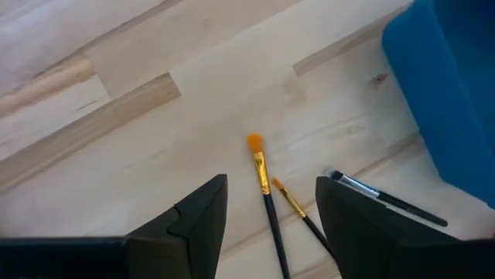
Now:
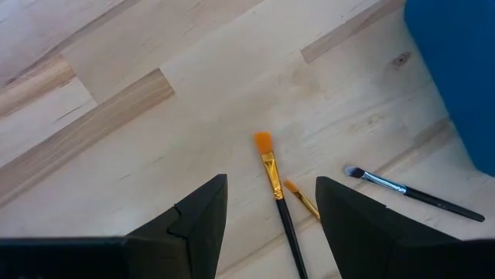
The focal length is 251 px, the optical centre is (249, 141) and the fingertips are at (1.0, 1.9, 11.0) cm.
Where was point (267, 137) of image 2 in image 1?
[259, 139]
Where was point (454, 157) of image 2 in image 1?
[422, 168]
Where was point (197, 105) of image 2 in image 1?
[199, 107]
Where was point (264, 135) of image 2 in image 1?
[255, 137]
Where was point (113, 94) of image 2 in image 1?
[126, 92]
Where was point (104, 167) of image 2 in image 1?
[110, 156]
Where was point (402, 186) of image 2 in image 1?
[376, 190]
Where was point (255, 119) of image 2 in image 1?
[248, 122]
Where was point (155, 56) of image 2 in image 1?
[166, 61]
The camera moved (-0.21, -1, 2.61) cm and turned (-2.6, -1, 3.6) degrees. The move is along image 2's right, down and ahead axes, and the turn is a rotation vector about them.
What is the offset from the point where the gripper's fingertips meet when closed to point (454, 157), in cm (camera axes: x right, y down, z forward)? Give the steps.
Match in image 1: (422, 168)
Lens distortion: small
Corrected for the turn = (422, 168) rotated by (2.6, 1, -3.6) degrees = (429, 146)
Disparity in x = 429 - 454 = -25 px
Pixels from centre = 429 - 249 = 180 px
Depth = (focal length * move right - pixels from centre * move ahead) / disparity = (251 * (-0.21) - 180 * 2.61) / (-25) = (-52.71 - 469.8) / (-25) = -522.51 / (-25) = 20.9 cm
Right of the camera ~ 17.3 cm
Down from the camera ~ 1.3 cm
From the fingertips = (right, down, depth) - fingertips = (17.3, 1.3, 20.9) - (1.0, 1.9, 11.0) = (16.3, -0.6, 9.9) cm
Between the fingers? no
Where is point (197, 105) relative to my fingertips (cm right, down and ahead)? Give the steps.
Match in image 1: (199, 107)
Lens distortion: small
Corrected for the turn = (199, 107) rotated by (2.6, 1, -3.6) degrees = (201, 99)
Disparity in y = 99 - 105 = -6 px, too small to triangulate
Depth ~ 18.8 cm
Right of the camera = (x - centre x) * depth / focal length = (197 - 249) * 18.8 / 251 = -3.9 cm
Down from the camera = (y - centre y) * depth / focal length = (105 - 141) * 18.8 / 251 = -2.7 cm
From the fingertips = (right, down, depth) - fingertips = (-3.9, -2.7, 18.8) - (1.0, 1.9, 11.0) = (-4.9, -4.6, 7.8) cm
Between the fingers? no
